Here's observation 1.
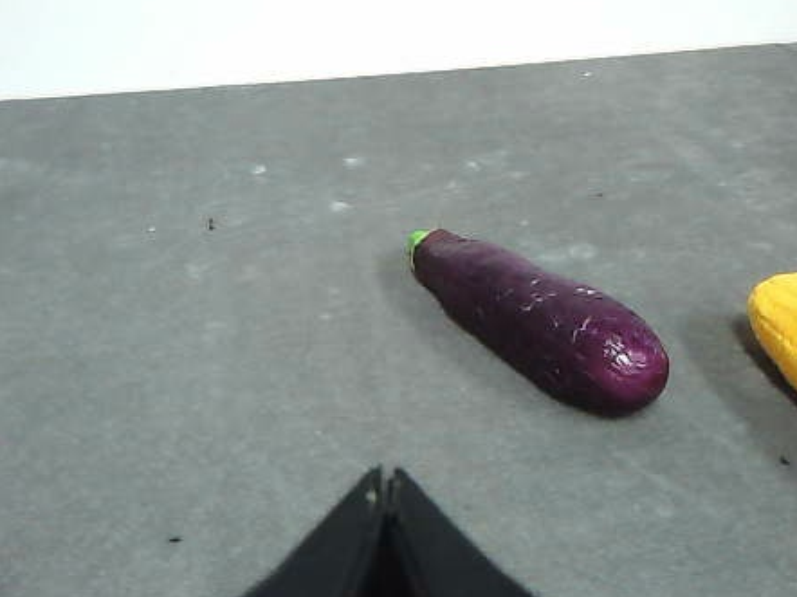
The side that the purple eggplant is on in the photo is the right.
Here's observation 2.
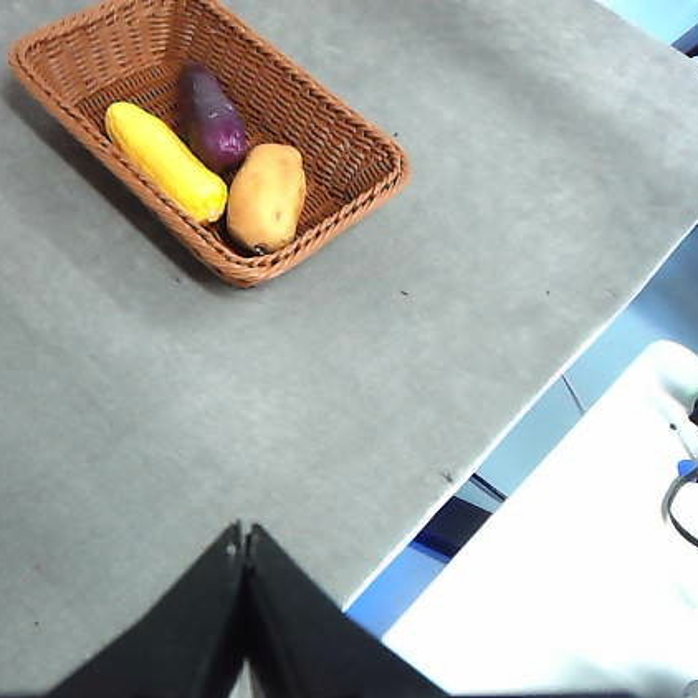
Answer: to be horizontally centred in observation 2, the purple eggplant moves right.
